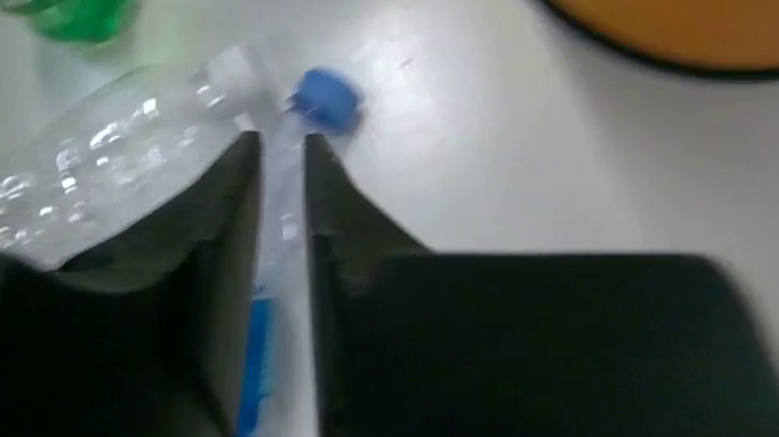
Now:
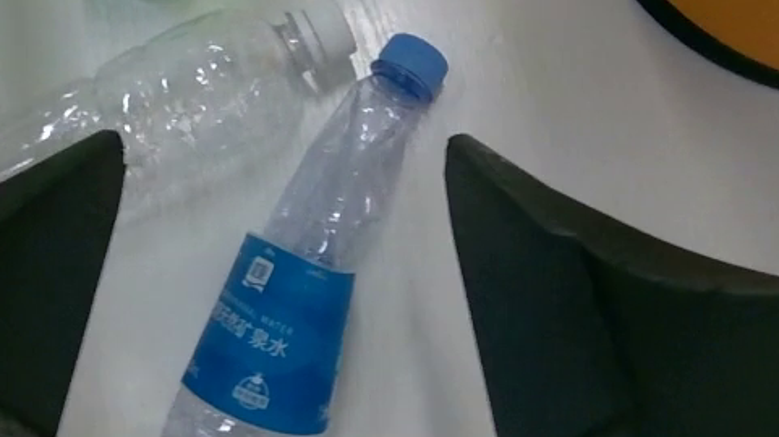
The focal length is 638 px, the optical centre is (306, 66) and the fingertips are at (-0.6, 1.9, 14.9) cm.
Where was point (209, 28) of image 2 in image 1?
[130, 86]
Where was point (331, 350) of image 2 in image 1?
[255, 375]
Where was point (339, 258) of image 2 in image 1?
[270, 283]
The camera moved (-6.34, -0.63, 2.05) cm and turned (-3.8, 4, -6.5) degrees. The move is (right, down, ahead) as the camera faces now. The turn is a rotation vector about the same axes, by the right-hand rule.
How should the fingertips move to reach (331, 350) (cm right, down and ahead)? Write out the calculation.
Same point in image 1: (255, 375)
Lens distortion: small
With the camera's turn undone = (255, 375) rotated by (3.8, -4, 6.5) degrees = (180, 317)
Parallax in x = 180 - 331 = -151 px
Pixels from centre = 180 - 306 = -126 px
Depth = (focal length × move right - pixels from centre × move ahead) / parallax = (638 × (-6.34) - (-126) × 2.05) / (-151) = (-4044.92 - (-258.3)) / (-151) = -3786.62 / (-151) = 25.1 cm
Right of the camera = (x - centre x) × depth / focal length = (331 - 306) × 25.1 / 638 = 1.0 cm
Down from the camera = (y - centre y) × depth / focal length = (350 - 66) × 25.1 / 638 = 11.2 cm
Offset = (right, down, depth) - fingertips = (1.0, 11.2, 25.1) - (-0.6, 1.9, 14.9) = (1.6, 9.3, 10.2) cm
Would the fingertips close on that exact spot? no
